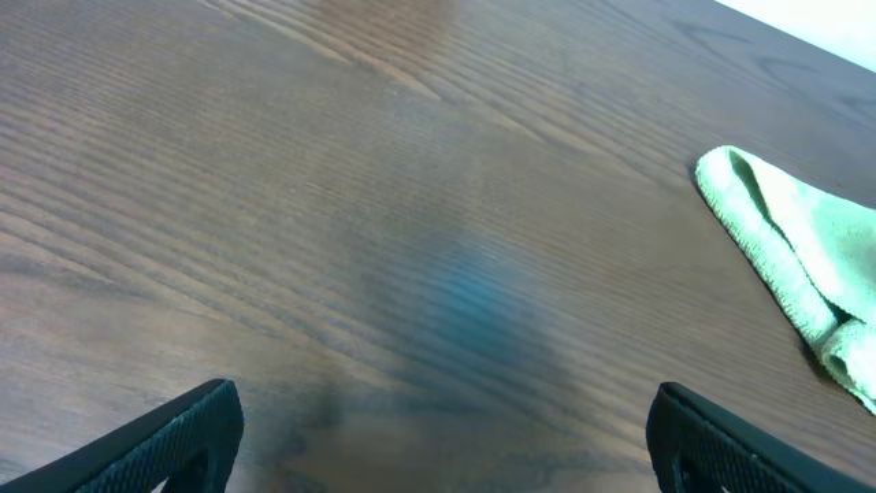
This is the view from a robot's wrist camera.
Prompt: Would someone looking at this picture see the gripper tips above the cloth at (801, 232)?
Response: no

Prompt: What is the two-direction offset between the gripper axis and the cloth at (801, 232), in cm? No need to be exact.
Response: right: 25 centimeters, then down: 5 centimeters

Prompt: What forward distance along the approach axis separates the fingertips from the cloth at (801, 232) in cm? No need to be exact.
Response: around 21 centimeters

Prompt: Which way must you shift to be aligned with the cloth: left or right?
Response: right

